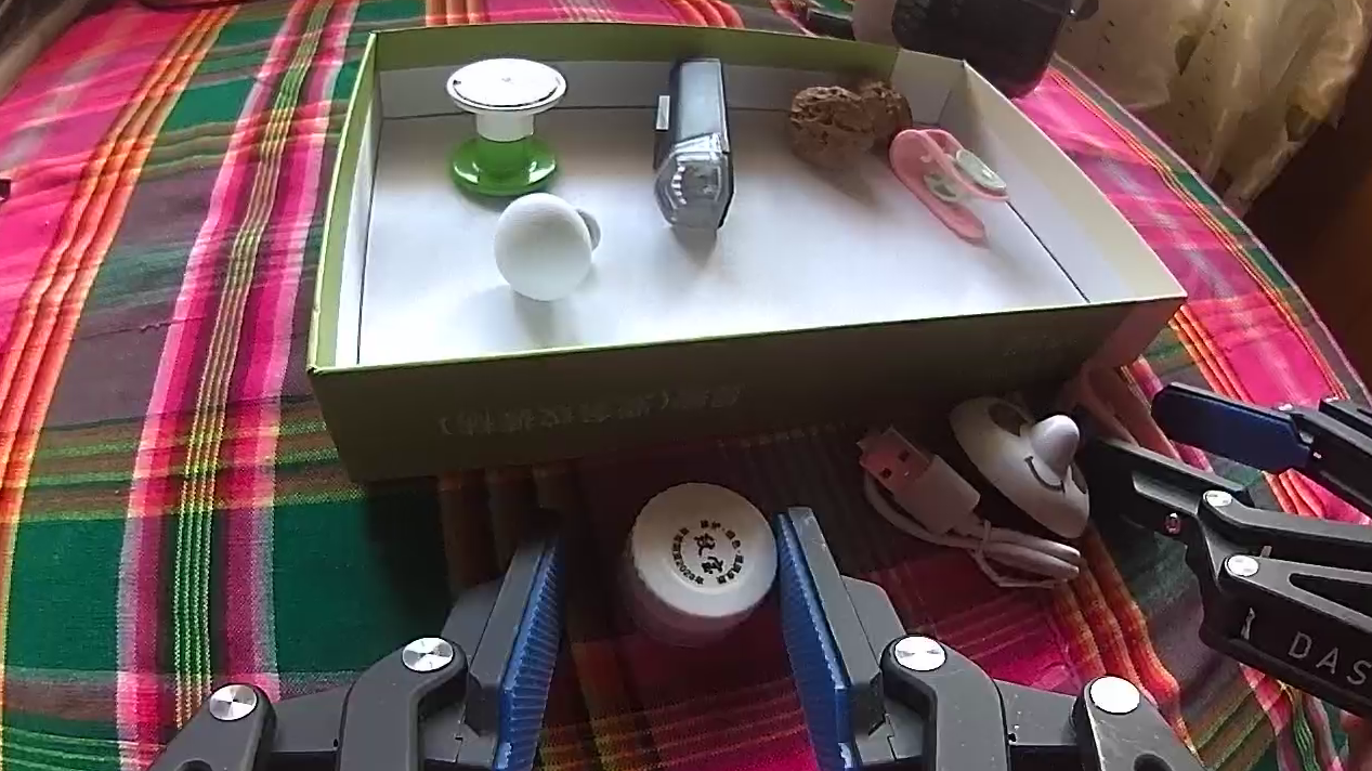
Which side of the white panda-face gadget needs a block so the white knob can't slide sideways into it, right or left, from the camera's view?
Left.

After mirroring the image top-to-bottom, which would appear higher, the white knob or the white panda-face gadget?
The white panda-face gadget.

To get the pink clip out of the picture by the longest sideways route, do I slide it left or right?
Left.

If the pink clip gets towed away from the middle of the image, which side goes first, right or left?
Right.

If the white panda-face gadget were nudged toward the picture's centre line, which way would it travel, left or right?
Left.

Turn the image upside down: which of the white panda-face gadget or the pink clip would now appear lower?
The pink clip.

